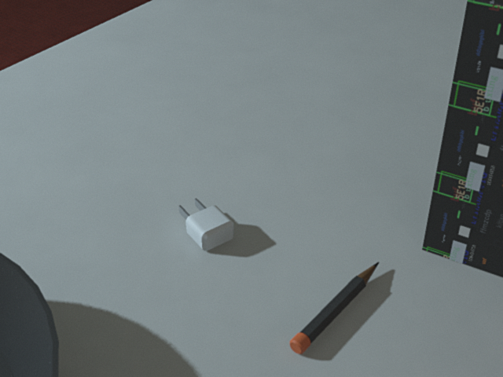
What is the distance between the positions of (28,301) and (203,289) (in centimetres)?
10.6

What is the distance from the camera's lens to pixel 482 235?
17.09 inches

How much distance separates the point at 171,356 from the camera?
1.317 feet

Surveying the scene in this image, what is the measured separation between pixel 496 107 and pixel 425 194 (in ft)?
0.45

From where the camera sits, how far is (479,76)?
37.8 cm

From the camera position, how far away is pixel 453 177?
42.1 centimetres

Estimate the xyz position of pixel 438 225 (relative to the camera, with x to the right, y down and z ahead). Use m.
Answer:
(0.116, 0.023, 0.447)

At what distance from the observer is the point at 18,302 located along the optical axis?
1.281 feet

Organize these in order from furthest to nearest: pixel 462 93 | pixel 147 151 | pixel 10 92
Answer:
1. pixel 10 92
2. pixel 147 151
3. pixel 462 93

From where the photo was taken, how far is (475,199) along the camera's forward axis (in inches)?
16.62

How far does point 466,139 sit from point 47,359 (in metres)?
0.25

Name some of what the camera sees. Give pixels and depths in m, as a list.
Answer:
- plug (207, 225): 0.462 m

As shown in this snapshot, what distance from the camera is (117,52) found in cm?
68.4

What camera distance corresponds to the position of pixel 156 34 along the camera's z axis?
71.1 cm

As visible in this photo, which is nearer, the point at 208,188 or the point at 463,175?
the point at 463,175

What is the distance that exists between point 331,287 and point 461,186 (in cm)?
9.9

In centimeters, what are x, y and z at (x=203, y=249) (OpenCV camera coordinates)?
(-3.1, 3.9, 46.4)

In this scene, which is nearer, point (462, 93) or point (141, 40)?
point (462, 93)
